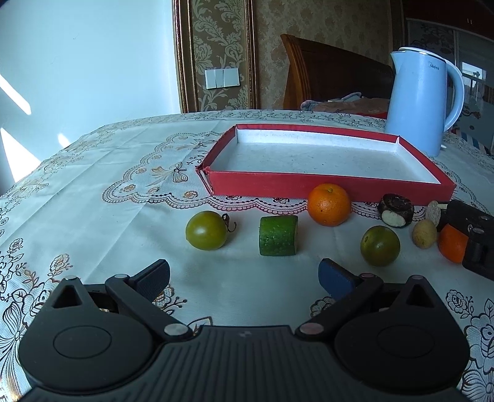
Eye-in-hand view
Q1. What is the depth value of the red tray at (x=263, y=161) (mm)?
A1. 334 mm

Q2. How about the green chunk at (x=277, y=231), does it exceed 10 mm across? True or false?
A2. true

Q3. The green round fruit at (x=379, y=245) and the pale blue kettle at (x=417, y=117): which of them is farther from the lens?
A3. the pale blue kettle

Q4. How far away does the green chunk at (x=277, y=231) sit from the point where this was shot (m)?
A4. 0.169 m

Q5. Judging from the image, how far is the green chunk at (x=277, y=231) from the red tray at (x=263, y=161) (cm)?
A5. 18.5 cm

